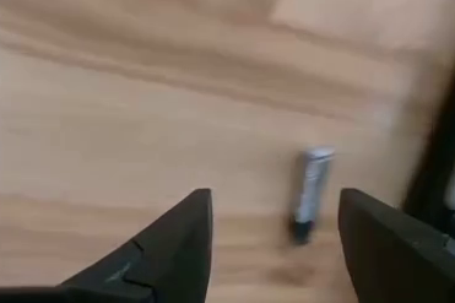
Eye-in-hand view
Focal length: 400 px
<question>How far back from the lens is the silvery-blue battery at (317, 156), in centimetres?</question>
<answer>17 cm</answer>
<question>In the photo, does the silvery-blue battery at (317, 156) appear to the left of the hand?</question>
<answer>Nope</answer>
